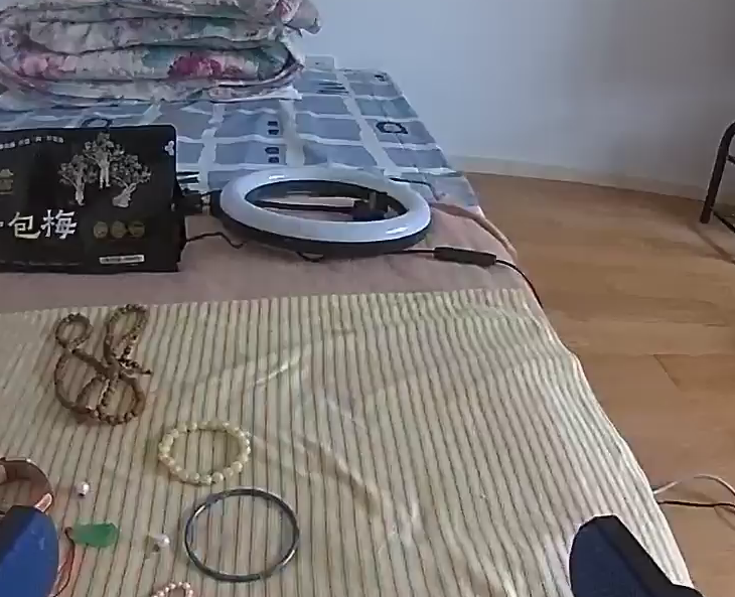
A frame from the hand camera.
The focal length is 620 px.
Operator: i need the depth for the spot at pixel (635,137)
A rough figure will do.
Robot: Maybe 76 in.
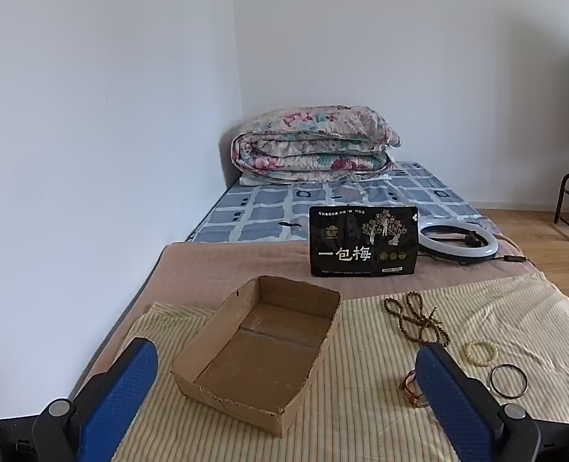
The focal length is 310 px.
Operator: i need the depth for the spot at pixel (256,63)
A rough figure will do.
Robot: Maybe 63 in.
